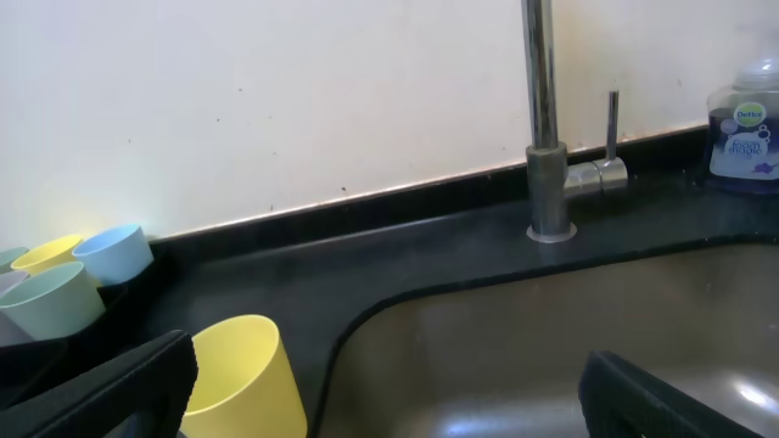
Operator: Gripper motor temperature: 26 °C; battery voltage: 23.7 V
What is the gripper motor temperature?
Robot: The gripper motor temperature is 26 °C.
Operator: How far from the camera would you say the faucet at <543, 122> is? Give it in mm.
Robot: 365 mm.
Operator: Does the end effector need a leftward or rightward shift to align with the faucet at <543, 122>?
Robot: Right.
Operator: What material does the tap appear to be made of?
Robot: The tap appears to be made of shiny metal.
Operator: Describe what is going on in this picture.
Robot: The view looks across a sink set in a dark counter against a pale wall, with a tap and a soap bottle towards the right. Several pastel cups sit on the left, and a yellow one stands closer to the camera. Two dark gripper fingers reach in from the bottom of the view.
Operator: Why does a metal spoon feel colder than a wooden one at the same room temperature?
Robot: Metal conducts heat away from your hand faster than wood does, so it feels colder.
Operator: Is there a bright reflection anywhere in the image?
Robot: Yes, there is a bright spot of reflected light inside the sink at the lower right.
